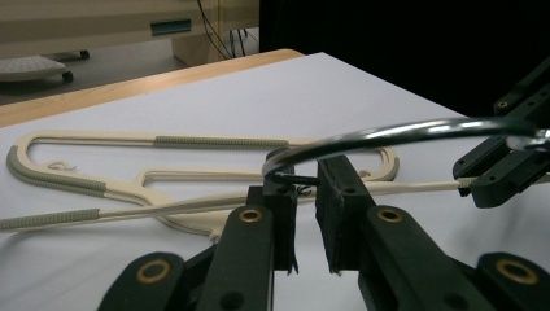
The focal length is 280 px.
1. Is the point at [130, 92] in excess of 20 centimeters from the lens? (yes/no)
Yes.
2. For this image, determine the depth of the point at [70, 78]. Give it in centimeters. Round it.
About 158 centimeters.
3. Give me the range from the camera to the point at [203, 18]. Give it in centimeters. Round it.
About 148 centimeters.
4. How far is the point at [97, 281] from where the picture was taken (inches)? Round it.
About 8 inches.
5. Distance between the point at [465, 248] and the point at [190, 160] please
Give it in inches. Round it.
About 11 inches.
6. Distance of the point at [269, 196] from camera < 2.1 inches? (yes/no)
No.
